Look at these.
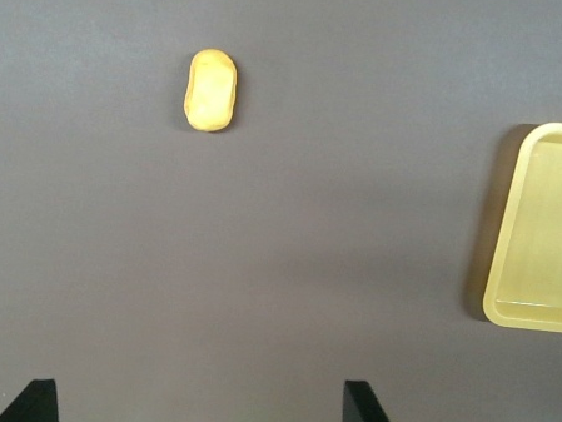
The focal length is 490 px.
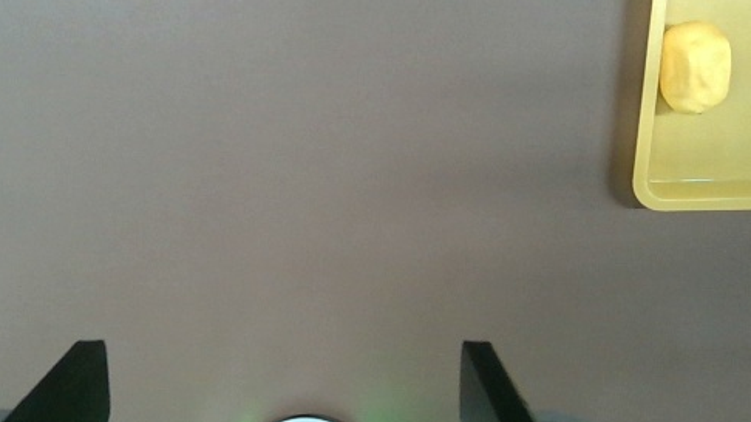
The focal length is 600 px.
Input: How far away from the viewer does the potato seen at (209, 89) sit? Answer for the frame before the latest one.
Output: 54.9 cm.
